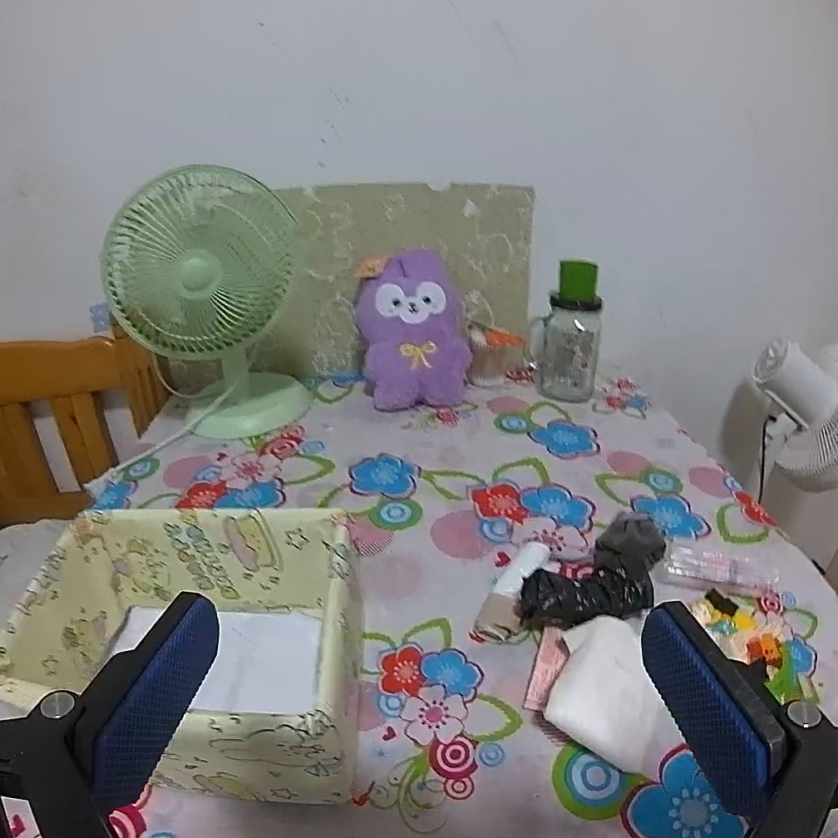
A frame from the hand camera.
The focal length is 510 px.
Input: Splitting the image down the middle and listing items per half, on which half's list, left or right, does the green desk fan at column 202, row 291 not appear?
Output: right
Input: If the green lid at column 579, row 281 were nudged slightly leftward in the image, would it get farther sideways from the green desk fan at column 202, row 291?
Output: no
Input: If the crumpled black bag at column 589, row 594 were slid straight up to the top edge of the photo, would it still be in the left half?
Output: no
